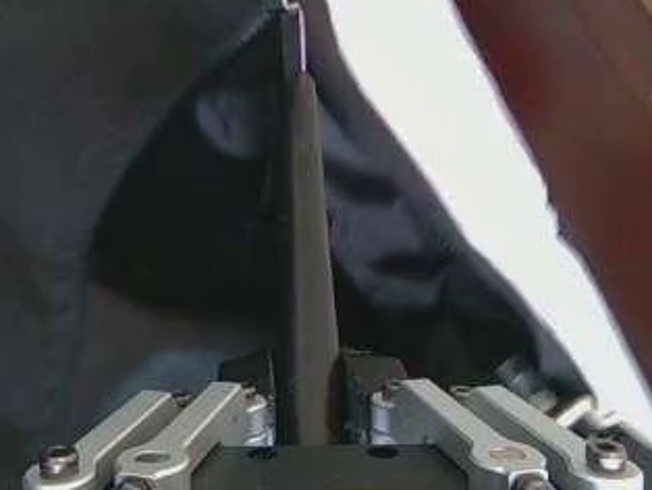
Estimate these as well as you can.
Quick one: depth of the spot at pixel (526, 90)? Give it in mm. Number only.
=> 2169
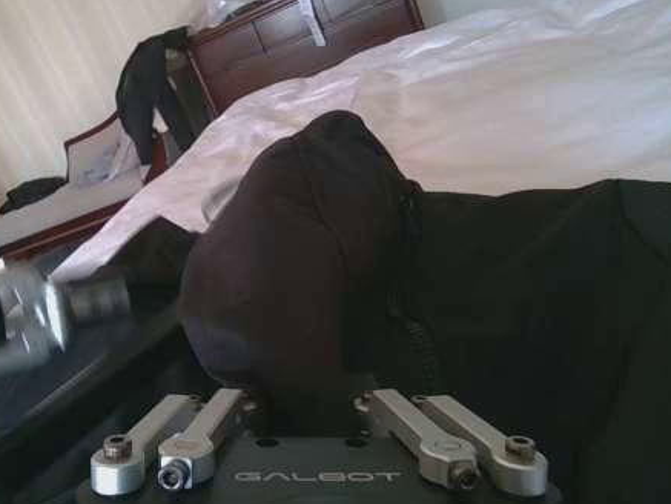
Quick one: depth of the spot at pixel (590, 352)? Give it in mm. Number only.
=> 268
